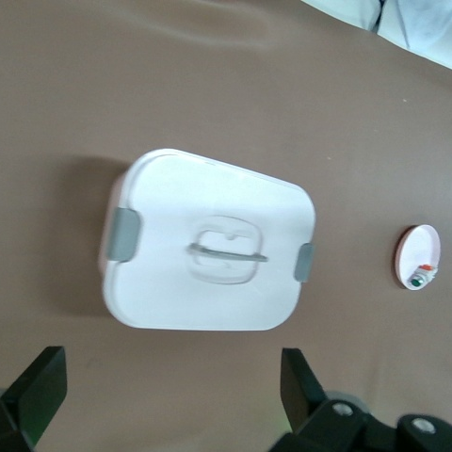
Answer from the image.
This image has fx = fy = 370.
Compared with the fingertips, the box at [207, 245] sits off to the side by 26 millimeters to the right.
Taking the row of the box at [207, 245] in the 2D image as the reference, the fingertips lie below it.
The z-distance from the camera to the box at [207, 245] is 508 millimeters.
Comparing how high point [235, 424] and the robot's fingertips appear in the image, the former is lower.
